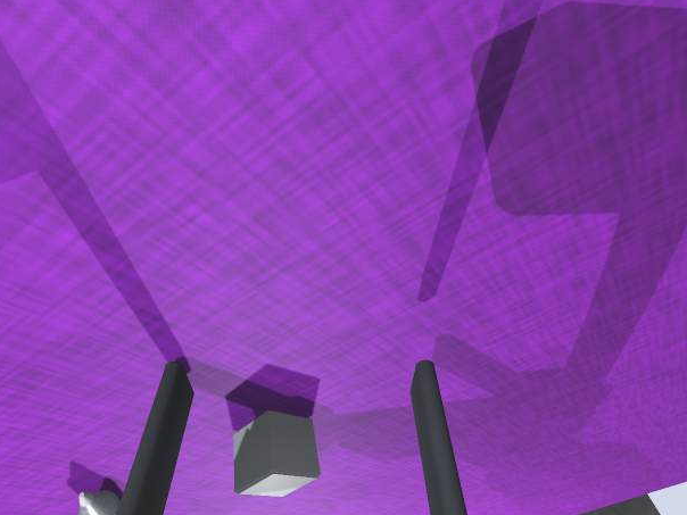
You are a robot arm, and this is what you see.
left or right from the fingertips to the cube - left
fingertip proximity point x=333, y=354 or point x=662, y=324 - point x=333, y=354
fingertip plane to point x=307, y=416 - 1.4 cm
